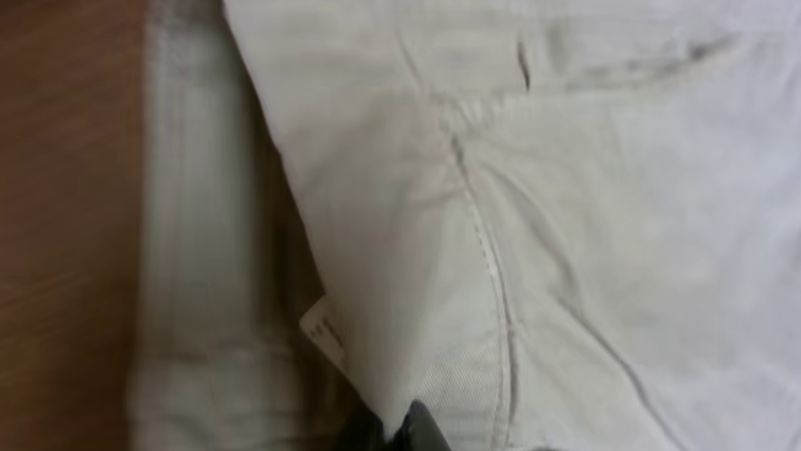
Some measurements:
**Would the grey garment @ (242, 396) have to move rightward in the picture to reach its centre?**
yes

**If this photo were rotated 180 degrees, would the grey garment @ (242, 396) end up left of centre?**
no

